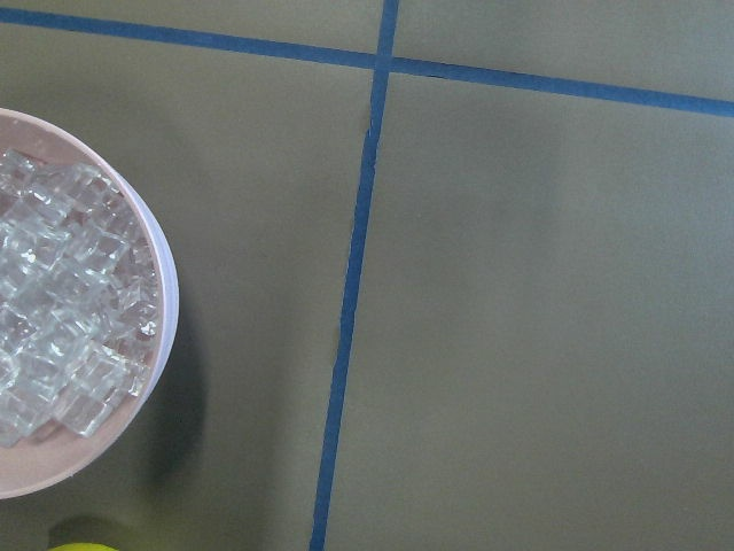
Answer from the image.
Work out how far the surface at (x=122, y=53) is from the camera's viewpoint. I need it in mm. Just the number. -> 358
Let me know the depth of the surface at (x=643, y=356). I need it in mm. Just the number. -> 362
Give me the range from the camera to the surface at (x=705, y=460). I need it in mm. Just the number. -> 363
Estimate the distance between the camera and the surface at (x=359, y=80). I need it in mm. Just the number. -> 357
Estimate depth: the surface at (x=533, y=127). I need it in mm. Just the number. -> 357
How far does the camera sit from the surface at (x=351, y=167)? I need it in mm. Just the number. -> 359
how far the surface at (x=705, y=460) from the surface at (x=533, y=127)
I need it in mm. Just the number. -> 257
